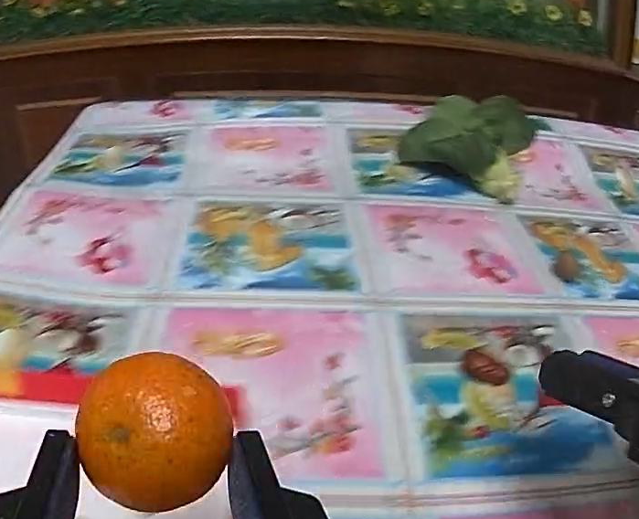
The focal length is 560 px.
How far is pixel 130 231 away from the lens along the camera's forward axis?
40.9cm

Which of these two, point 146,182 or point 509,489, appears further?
point 146,182

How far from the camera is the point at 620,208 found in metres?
0.527

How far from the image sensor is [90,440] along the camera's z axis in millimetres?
99

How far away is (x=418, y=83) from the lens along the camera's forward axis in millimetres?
1300

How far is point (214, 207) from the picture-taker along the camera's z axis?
1.483 ft

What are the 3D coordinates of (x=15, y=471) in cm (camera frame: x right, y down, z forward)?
(-13.1, 9.6, 21.2)

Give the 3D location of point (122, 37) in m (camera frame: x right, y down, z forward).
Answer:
(-0.415, -0.511, 1.153)

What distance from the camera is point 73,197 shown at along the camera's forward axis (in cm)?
44.0

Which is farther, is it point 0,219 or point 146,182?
point 146,182

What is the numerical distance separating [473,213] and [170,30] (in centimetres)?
96.9

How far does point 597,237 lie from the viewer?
47.1cm

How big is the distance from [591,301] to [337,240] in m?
0.198

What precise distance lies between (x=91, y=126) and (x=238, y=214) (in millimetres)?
251

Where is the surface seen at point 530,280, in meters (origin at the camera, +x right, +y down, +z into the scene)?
(0.159, 0.012, 0.400)

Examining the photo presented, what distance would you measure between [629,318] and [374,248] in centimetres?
20.4

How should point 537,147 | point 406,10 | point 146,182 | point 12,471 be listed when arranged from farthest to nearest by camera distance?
point 406,10
point 537,147
point 146,182
point 12,471

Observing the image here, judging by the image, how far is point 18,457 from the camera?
0.719 ft

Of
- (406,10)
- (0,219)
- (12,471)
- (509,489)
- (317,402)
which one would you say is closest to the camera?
(12,471)

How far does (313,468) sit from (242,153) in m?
0.359

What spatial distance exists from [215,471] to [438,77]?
1.320 metres

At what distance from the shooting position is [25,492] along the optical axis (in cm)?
7.9

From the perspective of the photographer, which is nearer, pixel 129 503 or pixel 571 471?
pixel 129 503
